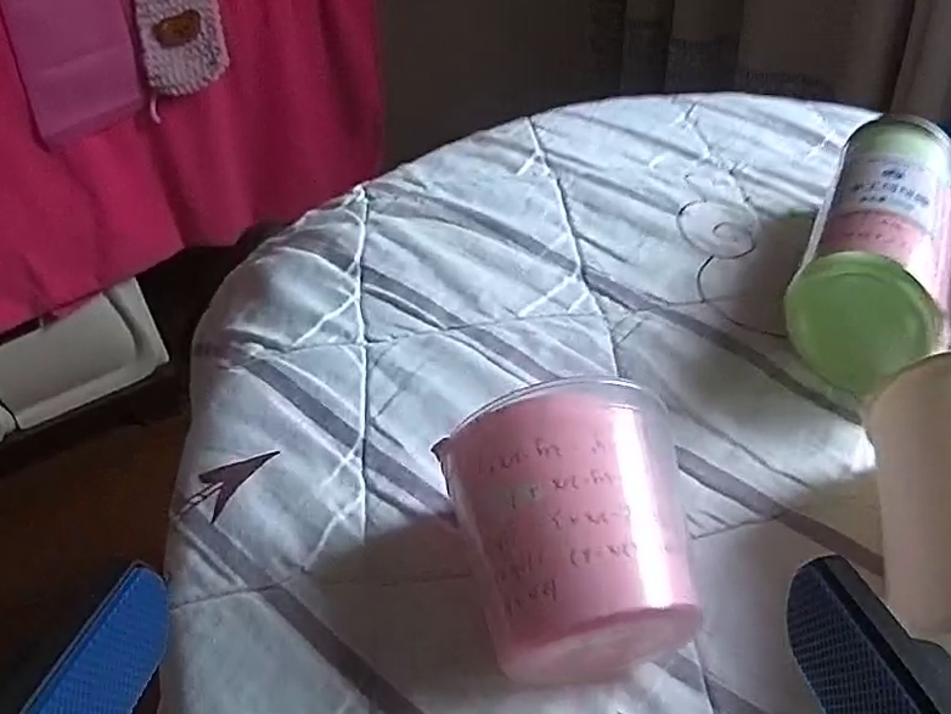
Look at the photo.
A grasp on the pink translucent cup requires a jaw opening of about six centimetres.
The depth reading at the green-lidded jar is twenty-five centimetres.
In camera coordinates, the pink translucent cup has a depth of nineteen centimetres.
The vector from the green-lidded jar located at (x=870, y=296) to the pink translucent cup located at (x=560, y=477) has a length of fifteen centimetres.
